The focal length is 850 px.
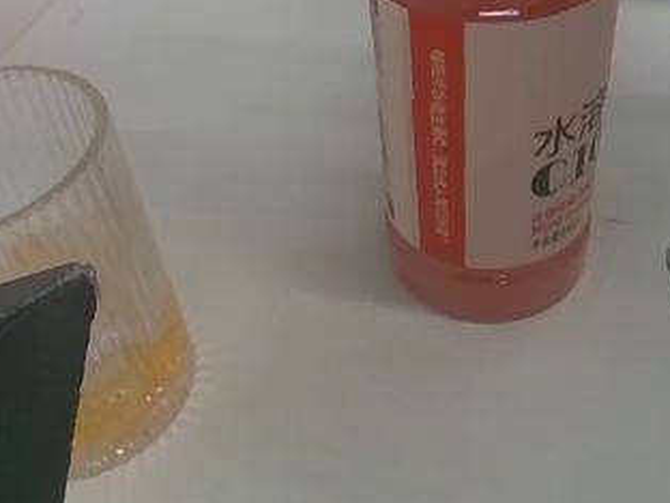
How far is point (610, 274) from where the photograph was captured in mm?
254

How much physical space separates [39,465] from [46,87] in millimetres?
158

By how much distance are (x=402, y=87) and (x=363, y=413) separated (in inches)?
3.49

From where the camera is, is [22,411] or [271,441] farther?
[271,441]

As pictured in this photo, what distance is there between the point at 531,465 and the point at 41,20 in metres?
0.331

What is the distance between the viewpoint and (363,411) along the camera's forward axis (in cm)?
23.5

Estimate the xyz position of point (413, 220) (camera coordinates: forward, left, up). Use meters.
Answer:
(0.240, -0.022, 0.009)

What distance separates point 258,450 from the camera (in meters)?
0.232

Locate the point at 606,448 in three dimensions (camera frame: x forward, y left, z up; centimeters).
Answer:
(21.6, -6.7, -4.9)

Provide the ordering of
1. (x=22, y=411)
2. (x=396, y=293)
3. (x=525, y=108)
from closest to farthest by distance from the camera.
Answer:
1. (x=22, y=411)
2. (x=525, y=108)
3. (x=396, y=293)

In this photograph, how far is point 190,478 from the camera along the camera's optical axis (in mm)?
229

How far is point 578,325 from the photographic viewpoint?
24.3 centimetres

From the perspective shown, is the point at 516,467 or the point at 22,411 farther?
the point at 516,467

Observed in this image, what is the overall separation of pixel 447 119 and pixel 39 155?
111mm

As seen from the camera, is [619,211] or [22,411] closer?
[22,411]

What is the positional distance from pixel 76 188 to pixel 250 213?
12.0cm

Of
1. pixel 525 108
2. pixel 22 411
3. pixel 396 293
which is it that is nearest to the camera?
pixel 22 411

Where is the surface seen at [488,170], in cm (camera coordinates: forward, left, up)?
(21.3, -3.8, 2.0)

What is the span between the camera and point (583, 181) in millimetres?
224

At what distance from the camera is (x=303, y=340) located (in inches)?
10.08

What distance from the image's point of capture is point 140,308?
216 millimetres

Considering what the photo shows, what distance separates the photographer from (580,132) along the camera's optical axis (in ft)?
0.694
